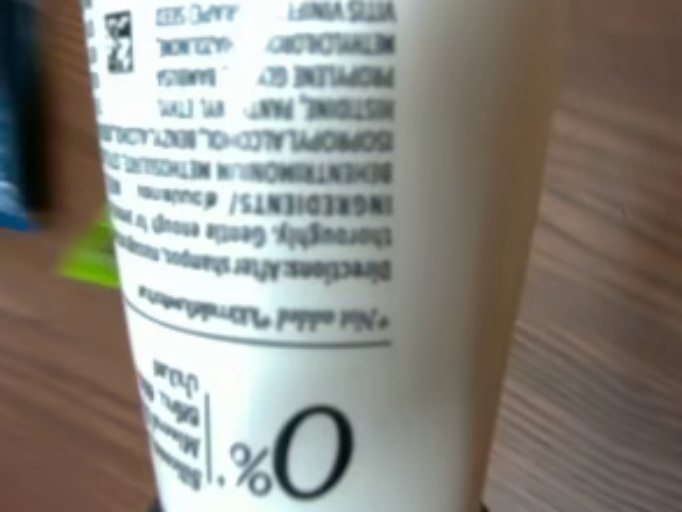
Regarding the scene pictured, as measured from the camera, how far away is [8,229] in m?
0.357

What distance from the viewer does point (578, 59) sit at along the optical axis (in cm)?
21.7

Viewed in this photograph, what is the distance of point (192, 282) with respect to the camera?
5.1cm

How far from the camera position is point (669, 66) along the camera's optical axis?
20.5 centimetres

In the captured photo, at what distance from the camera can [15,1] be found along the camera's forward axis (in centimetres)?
31.7

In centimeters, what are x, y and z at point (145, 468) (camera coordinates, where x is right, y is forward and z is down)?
(-8.3, 32.4, 8.9)

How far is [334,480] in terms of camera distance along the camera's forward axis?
2.12 inches

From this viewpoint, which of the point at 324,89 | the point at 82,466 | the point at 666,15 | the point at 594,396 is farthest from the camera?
the point at 82,466

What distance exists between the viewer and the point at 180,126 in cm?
4.8

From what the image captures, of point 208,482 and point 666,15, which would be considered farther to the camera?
point 666,15

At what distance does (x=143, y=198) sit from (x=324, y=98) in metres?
0.015

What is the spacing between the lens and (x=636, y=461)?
223 mm

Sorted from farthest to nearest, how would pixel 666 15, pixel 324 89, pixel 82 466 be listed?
pixel 82 466, pixel 666 15, pixel 324 89

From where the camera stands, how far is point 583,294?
225 millimetres

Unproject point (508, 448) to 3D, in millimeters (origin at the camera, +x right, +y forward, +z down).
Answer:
(52, 242, 59)

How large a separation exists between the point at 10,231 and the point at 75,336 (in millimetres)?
64

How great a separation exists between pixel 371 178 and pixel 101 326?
0.303 m

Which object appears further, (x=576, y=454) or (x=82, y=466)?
(x=82, y=466)

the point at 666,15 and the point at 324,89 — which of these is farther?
the point at 666,15

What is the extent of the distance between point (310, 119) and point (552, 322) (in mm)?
197

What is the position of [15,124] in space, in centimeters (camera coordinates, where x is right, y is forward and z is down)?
(-14.0, 31.6, -5.7)

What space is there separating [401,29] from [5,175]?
306mm
